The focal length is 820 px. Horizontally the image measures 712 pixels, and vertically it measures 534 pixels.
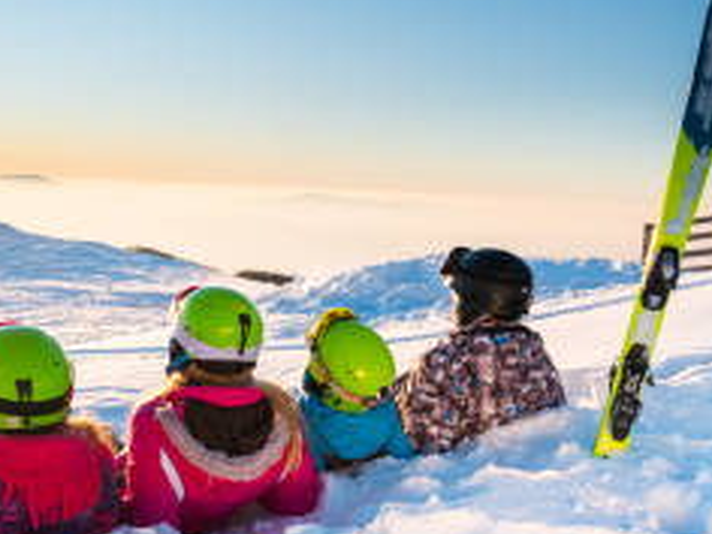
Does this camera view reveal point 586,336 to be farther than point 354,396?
Yes

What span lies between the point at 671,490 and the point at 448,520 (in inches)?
38.8

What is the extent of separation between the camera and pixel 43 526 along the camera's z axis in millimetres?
3105

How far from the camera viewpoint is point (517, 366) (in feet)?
14.9

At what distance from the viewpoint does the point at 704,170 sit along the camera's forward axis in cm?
416

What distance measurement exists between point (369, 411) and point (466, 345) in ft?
2.25

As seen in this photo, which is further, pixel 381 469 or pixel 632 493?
pixel 381 469

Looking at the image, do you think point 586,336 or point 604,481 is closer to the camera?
point 604,481

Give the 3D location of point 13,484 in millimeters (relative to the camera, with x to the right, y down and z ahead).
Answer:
(-1321, 849, 3095)

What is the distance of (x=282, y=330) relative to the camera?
650 inches

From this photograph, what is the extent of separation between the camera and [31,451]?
10.3ft

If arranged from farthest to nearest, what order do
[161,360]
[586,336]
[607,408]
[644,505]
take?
[161,360], [586,336], [607,408], [644,505]

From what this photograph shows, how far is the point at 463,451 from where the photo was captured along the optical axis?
14.2ft

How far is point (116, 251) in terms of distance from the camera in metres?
33.3

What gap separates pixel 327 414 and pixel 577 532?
1662 millimetres

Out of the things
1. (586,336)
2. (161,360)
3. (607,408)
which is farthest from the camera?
(161,360)

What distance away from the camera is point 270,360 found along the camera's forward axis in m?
10.7

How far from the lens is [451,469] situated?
4.03m

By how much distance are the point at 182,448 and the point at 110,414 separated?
4514 millimetres

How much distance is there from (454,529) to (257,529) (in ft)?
2.94

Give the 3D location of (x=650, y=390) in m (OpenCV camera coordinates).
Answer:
(1.74, 0.75, 4.80)

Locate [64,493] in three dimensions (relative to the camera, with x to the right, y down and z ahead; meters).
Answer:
(-1.15, 0.90, 3.15)

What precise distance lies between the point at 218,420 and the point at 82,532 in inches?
27.5
